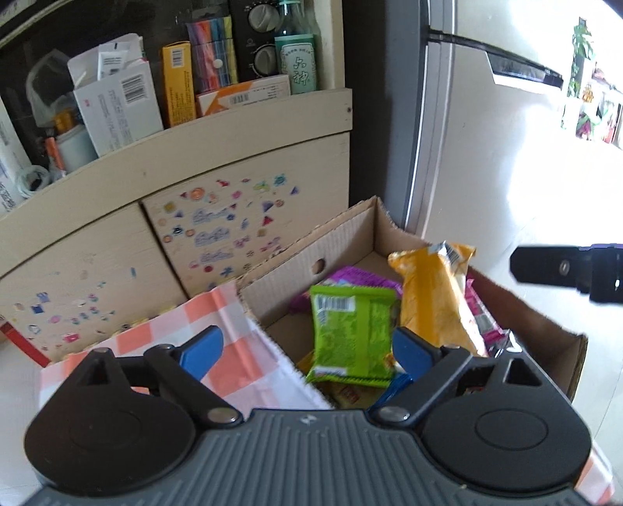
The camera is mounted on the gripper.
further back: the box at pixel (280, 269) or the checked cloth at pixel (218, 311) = checked cloth
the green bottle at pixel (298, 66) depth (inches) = 11.5
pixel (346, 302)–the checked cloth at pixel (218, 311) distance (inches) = 7.3
